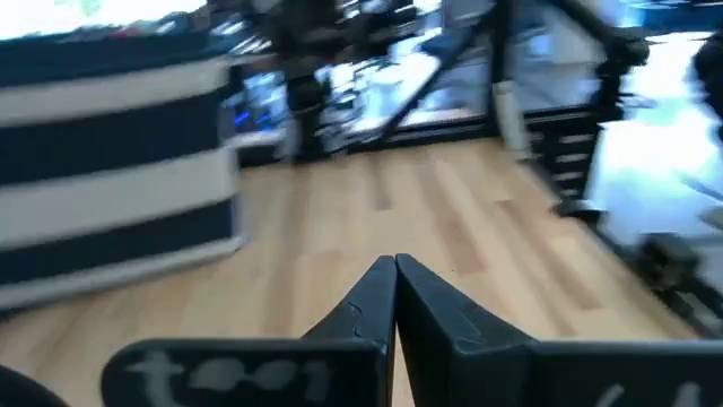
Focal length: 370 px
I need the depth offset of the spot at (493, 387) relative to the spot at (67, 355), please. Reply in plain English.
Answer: Estimated -33.9 centimeters.
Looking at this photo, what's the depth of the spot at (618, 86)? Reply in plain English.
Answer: About 67.6 centimeters.
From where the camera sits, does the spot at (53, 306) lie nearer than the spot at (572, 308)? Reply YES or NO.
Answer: NO
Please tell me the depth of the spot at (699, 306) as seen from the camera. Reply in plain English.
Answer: 32.9 centimeters, roughly.
